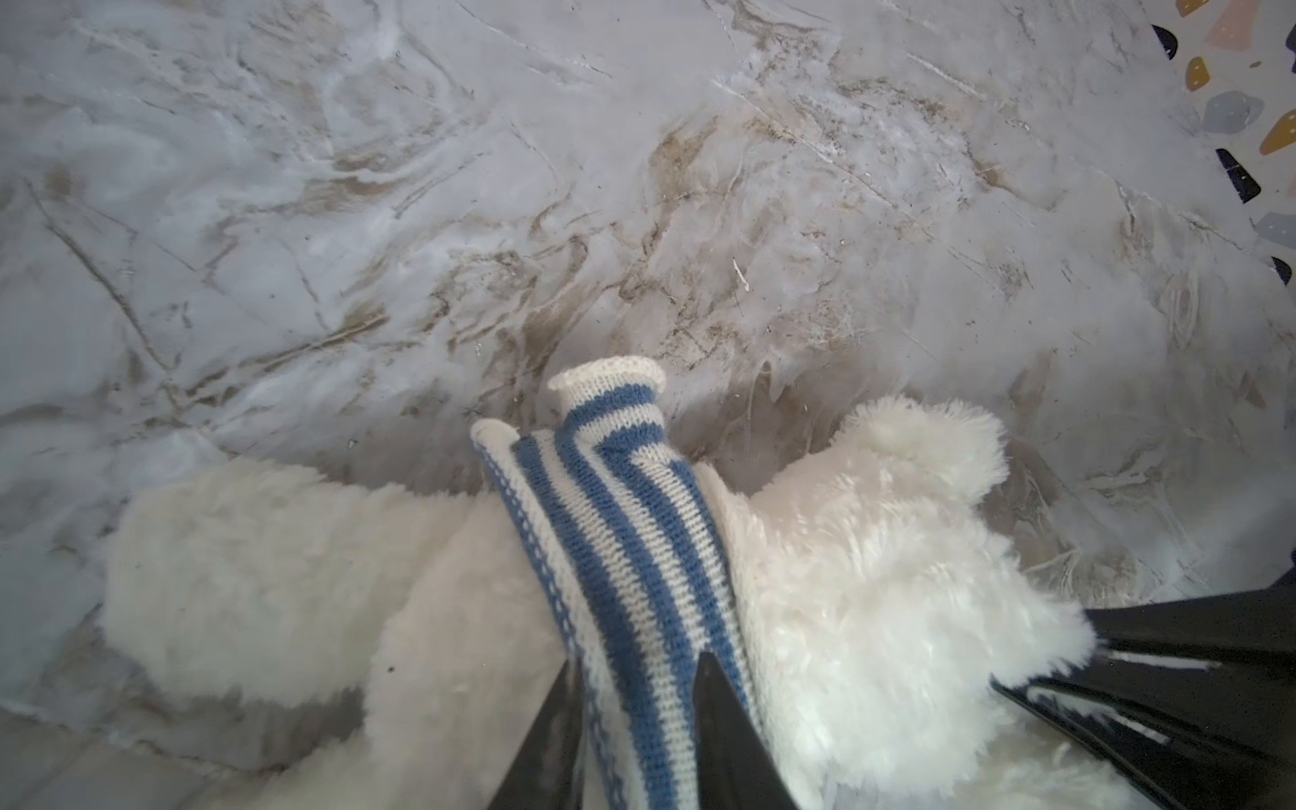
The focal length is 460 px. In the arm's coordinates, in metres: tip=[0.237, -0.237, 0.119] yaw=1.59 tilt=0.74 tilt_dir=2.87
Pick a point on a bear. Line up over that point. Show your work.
Bear: pixel (876, 561)
Where the gripper would land: (619, 670)
Error right in the picture ≈ 0.076 m
Error up in the picture ≈ 0.022 m
Picture right, in the arm's axes = (cos(yaw), sin(yaw)) = (cos(1.59), sin(1.59)) = (-0.019, 1.000)
Picture up, in the arm's axes = (-sin(yaw), cos(yaw)) = (-1.000, -0.019)
Move = error right × picture right + error up × picture up = 0.076 × (-0.019, 1.000) + 0.022 × (-1.000, -0.019) = (-0.023, 0.076) m
Goal = tip + move = (0.237, -0.237) + (-0.023, 0.076) = (0.214, -0.161) m
Length of the move = √((-0.023)² + 0.076²) = 0.079 m
Lined up before moving (within 0.02 m)? 0.079 ≥ 0.02, so no
